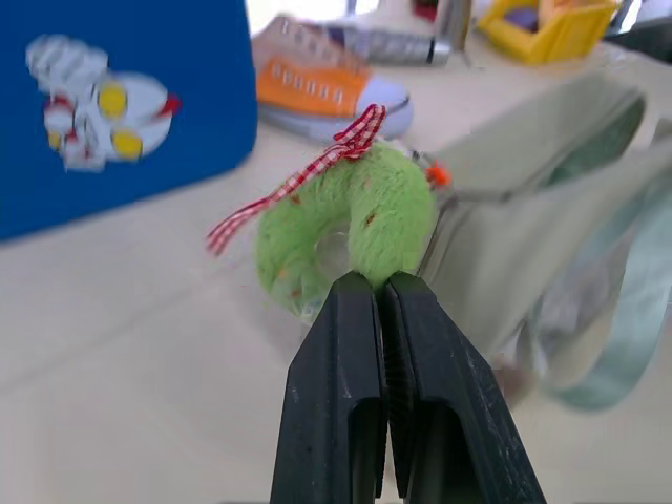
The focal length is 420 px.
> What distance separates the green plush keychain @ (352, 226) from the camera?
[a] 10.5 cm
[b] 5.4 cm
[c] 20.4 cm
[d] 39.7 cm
a
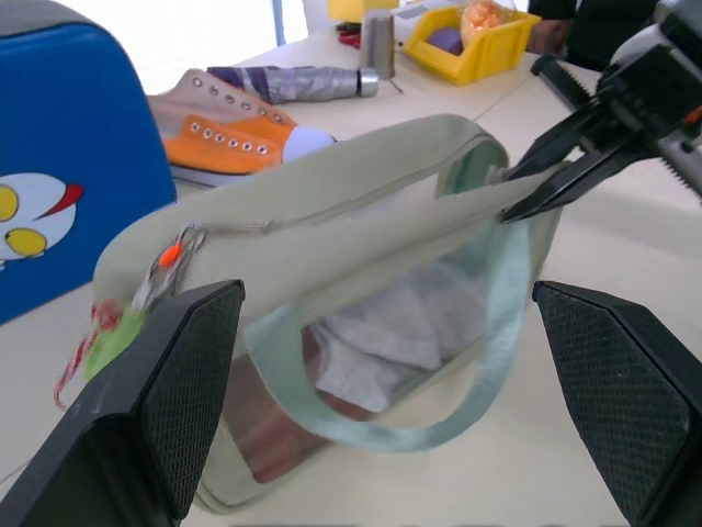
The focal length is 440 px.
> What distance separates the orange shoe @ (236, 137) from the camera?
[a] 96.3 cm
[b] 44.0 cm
b
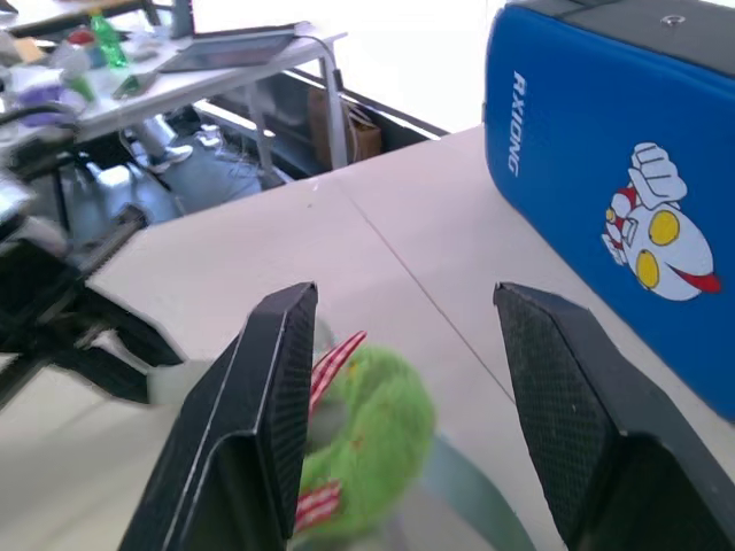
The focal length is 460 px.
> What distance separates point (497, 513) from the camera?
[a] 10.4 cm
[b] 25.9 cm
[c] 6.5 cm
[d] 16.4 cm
b
